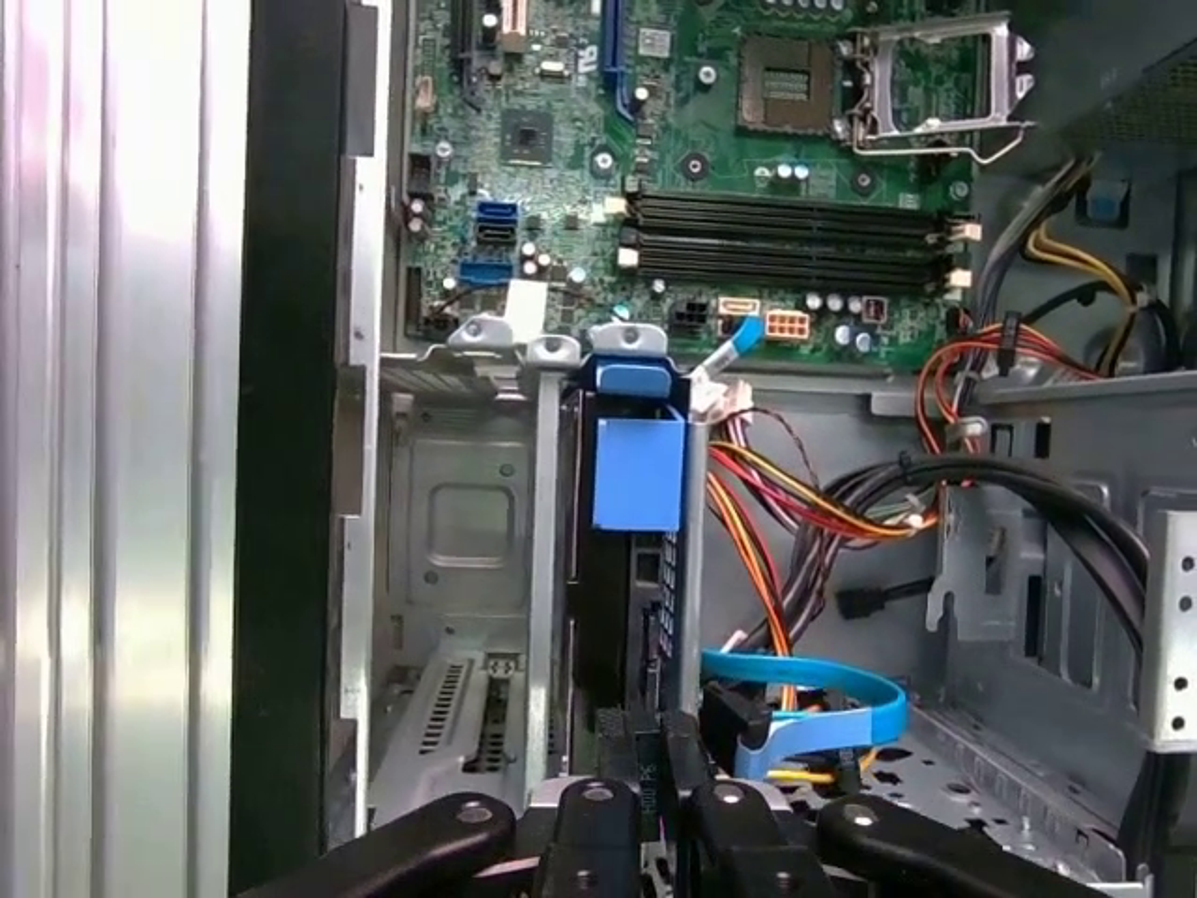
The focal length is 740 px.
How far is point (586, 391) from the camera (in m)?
0.176
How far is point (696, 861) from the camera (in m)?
0.110
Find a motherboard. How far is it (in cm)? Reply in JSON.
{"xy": [646, 159], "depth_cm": 31.1}
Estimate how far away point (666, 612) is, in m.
0.182
